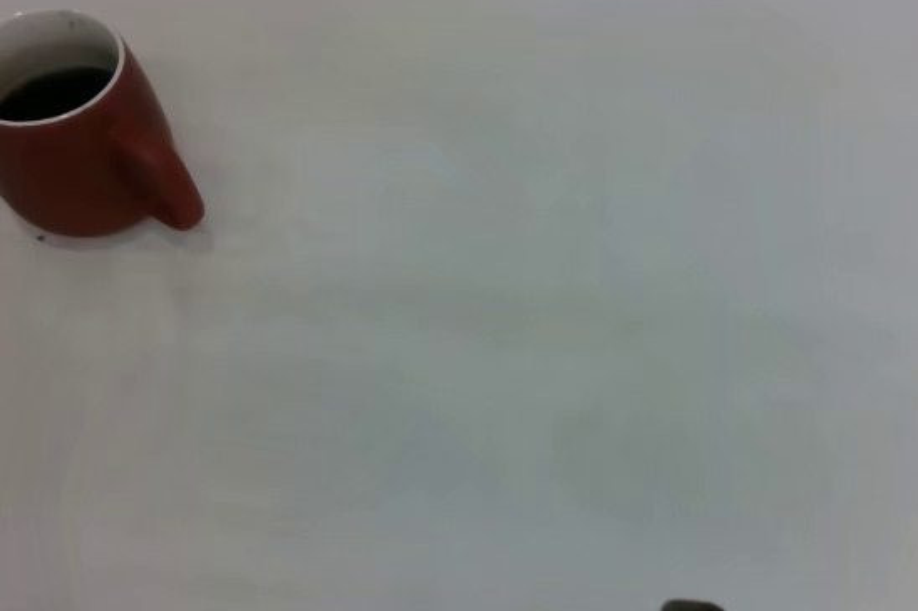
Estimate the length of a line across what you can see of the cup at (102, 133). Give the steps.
Actual span ≈ 10.9 cm
Edges: (102, 24), (102, 235)
Span in the image = 235 - 24 = 211 px
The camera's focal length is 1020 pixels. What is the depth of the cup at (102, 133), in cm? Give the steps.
Distance = focal length * actual span / span in the image = 1020 * 10.9 / 211 = 52.7 cm
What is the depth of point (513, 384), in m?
0.541
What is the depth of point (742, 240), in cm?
59.4
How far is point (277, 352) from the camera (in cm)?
54.0
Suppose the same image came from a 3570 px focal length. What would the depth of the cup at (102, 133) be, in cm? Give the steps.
Distance = focal length * actual span / span in the image = 3570 * 10.9 / 211 = 184.4 cm
